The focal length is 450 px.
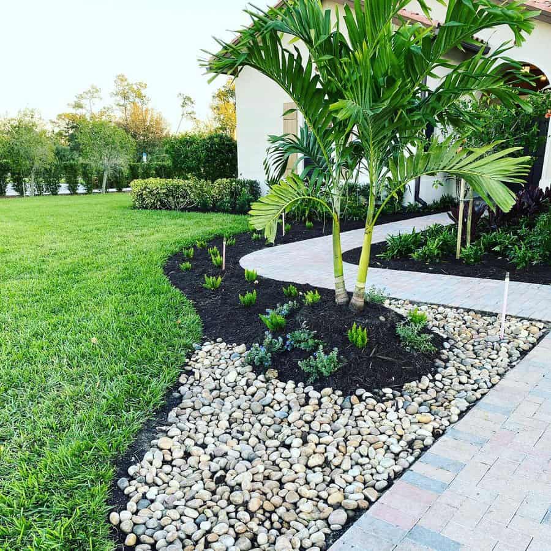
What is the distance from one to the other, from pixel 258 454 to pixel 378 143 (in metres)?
2.30

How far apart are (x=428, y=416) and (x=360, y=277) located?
1.17 m

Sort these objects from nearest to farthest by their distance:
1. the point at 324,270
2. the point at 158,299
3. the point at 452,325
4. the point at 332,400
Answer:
the point at 332,400 → the point at 452,325 → the point at 158,299 → the point at 324,270

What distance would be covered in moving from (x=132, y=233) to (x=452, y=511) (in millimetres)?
8474

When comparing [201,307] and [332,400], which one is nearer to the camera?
[332,400]

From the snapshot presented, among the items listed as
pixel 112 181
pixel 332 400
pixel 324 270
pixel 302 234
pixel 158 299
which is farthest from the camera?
pixel 112 181

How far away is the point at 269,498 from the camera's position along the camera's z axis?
2201 mm

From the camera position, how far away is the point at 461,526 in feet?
6.19

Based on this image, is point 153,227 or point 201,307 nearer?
point 201,307

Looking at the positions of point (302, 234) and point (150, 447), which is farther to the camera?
point (302, 234)

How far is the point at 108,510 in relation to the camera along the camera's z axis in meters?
2.11

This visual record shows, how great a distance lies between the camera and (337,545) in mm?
1853

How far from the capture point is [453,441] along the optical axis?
8.27ft

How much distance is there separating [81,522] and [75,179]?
2290cm

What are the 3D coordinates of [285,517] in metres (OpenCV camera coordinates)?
(0.05, 1.12, 2.06)

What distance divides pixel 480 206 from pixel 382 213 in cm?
393

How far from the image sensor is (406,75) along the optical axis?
3.09m

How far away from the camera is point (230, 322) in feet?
14.3

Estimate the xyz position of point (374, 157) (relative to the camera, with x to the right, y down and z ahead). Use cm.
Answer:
(74, -89, 336)

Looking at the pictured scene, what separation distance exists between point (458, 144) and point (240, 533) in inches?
110

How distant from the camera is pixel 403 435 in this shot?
265 centimetres

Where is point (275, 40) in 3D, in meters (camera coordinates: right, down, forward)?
(0.00, -1.65, 3.15)

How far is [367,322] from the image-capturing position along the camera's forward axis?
139 inches
